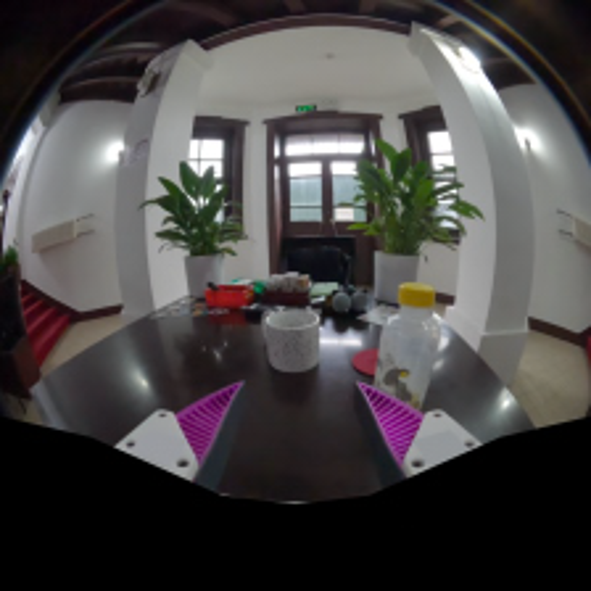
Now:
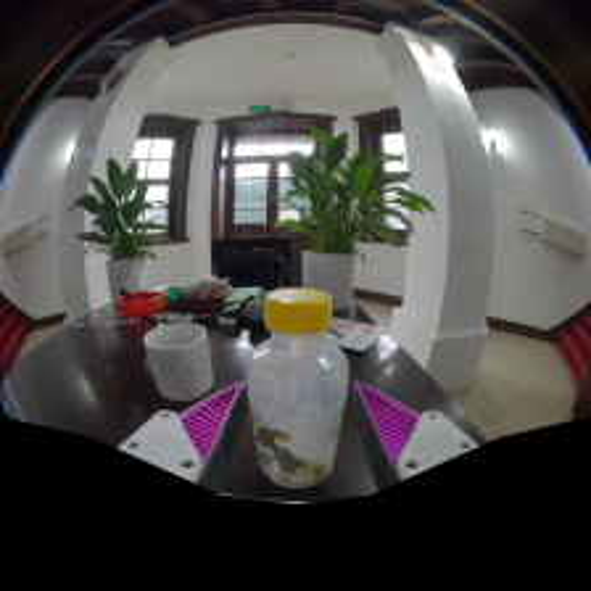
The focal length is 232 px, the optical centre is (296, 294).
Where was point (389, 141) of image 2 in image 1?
[434, 138]
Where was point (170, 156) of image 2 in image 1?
[221, 157]
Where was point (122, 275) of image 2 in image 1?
[203, 270]
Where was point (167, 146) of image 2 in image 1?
[217, 146]
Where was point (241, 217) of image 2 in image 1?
[297, 215]
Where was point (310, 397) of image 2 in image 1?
[424, 344]
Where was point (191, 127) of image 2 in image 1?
[240, 128]
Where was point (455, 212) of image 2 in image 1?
[500, 215]
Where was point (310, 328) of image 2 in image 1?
[426, 304]
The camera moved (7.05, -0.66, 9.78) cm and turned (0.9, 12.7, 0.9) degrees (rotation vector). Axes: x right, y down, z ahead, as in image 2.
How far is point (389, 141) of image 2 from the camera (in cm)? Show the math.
Match in image 1: (434, 138)
Lens distortion: too large to triangulate
Estimated depth ≈ 271.9 cm
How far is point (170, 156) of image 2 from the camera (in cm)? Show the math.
Match in image 1: (221, 157)
Lens distortion: too large to triangulate
Estimated depth ≈ 275.3 cm
